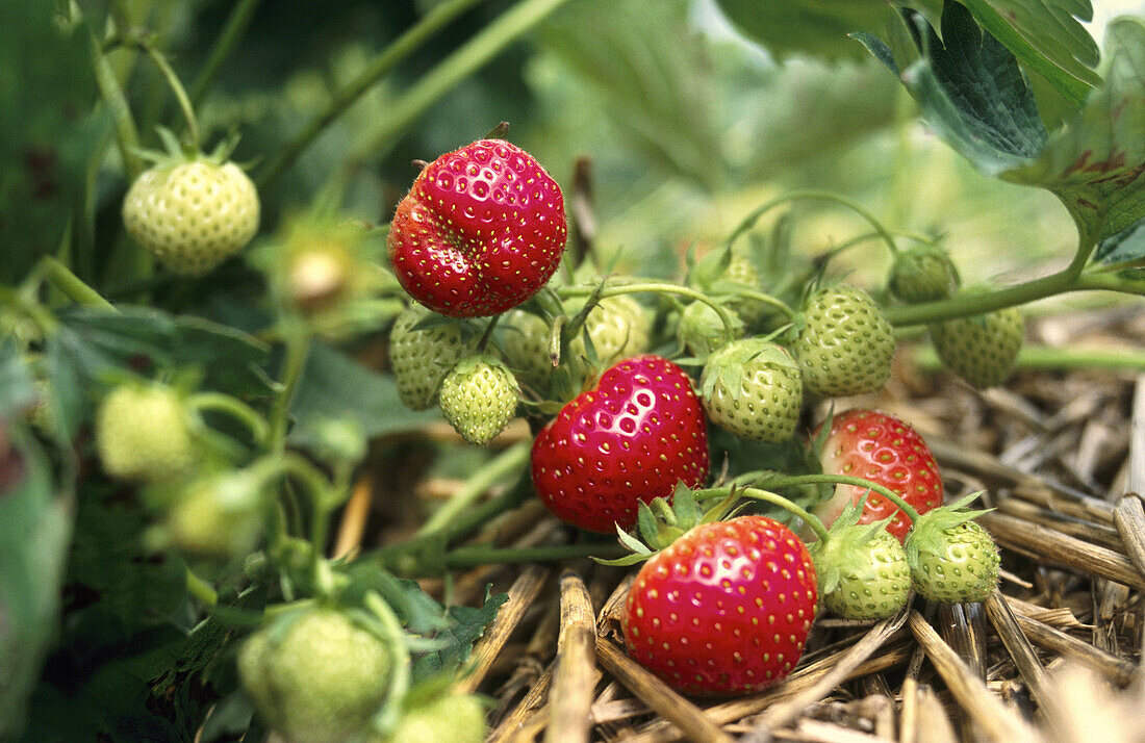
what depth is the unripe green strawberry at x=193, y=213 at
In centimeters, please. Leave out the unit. 21.3
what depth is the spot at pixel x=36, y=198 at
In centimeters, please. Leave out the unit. 16.4
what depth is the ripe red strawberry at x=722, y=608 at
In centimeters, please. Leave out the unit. 18.2
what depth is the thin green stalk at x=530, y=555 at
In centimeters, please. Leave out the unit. 22.4
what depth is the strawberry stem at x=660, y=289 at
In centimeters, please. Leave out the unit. 20.8
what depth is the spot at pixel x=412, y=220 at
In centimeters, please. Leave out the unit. 19.3
